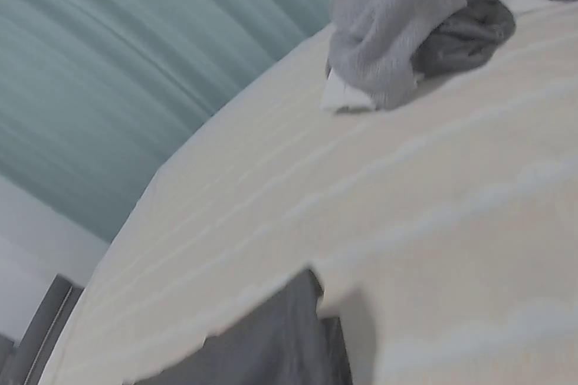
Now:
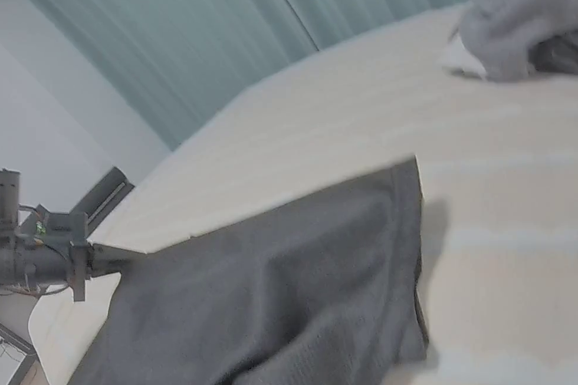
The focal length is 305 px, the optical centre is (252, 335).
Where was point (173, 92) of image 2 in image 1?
[94, 190]
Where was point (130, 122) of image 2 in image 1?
[62, 228]
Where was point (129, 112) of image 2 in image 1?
[59, 219]
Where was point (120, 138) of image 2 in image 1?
[56, 246]
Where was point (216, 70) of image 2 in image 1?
[127, 159]
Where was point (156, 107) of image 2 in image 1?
[82, 207]
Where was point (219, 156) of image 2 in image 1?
[142, 260]
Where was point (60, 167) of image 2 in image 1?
[6, 290]
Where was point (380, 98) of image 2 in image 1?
[275, 163]
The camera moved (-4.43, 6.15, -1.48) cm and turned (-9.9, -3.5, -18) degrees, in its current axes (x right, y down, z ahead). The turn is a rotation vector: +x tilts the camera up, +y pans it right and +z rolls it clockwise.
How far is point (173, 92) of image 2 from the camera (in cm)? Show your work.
In image 1: (94, 190)
Lens distortion: too large to triangulate
Estimated depth ≈ 174.4 cm
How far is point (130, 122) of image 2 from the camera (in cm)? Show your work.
In image 1: (62, 228)
Lens distortion: too large to triangulate
Estimated depth ≈ 207.9 cm
